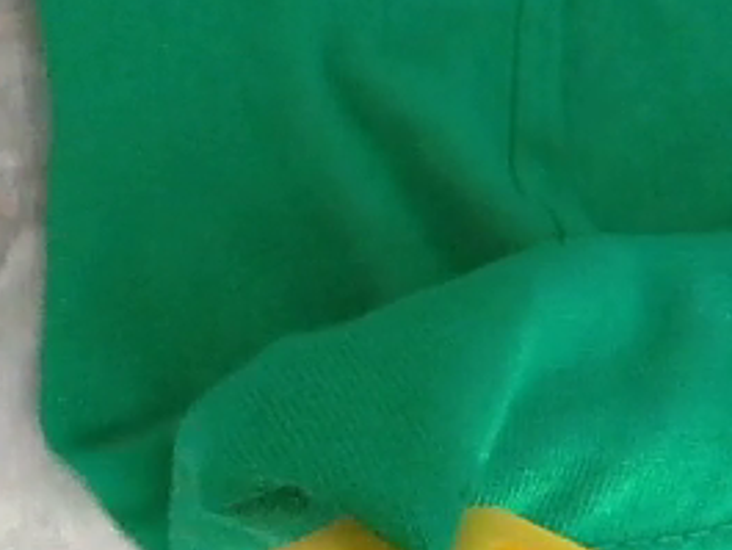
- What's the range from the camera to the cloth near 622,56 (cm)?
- Roughly 20.9 centimeters from the viewpoint.
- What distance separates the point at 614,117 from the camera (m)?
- 0.208 meters or so.
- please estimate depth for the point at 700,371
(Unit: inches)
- It's 4.9 inches away.
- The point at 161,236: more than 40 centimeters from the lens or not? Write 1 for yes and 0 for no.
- 0
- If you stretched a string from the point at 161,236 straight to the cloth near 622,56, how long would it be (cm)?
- About 9.7 centimeters apart.
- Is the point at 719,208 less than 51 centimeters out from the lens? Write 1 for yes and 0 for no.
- 1
